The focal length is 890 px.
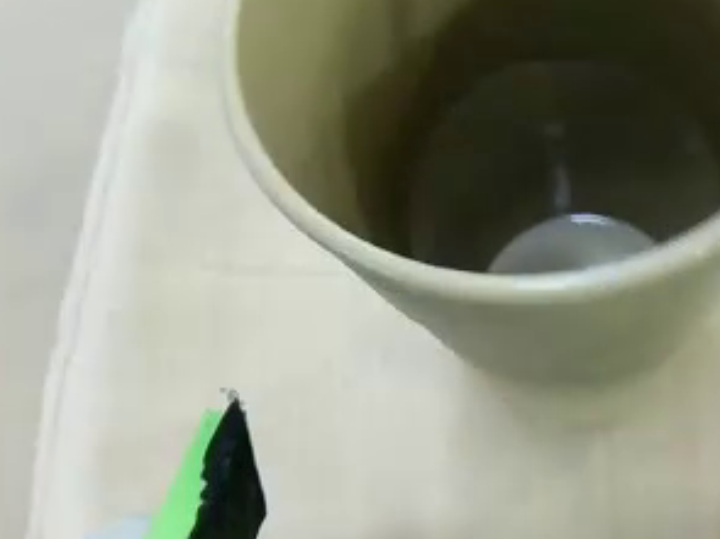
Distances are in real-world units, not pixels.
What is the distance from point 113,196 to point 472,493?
16.4 cm

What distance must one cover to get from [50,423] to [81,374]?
2.2 centimetres

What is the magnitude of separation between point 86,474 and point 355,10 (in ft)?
0.602

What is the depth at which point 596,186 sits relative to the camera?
22.4 cm

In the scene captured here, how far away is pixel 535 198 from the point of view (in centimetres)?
22.9

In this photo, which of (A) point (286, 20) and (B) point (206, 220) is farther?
(B) point (206, 220)

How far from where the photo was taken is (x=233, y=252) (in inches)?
11.25

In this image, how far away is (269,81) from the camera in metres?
0.130

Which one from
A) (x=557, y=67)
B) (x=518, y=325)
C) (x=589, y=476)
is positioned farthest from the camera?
(x=589, y=476)

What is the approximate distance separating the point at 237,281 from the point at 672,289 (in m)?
0.194

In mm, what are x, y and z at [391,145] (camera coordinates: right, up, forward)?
(6, 25, 181)

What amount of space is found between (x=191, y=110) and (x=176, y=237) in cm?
4.7

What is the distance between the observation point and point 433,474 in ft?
0.804

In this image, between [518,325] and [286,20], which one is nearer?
[518,325]

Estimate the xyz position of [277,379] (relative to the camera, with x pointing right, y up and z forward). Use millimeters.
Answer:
(-25, -33, 267)

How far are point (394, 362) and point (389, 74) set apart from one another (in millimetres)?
113

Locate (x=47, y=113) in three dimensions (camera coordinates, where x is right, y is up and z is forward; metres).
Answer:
(-0.131, 0.061, 0.349)

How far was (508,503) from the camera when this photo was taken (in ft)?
0.771

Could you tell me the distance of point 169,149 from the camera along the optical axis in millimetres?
303

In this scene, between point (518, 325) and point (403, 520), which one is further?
point (403, 520)

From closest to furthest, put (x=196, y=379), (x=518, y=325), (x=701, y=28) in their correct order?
(x=518, y=325) → (x=701, y=28) → (x=196, y=379)

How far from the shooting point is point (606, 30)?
0.176 meters

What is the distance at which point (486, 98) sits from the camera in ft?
0.651
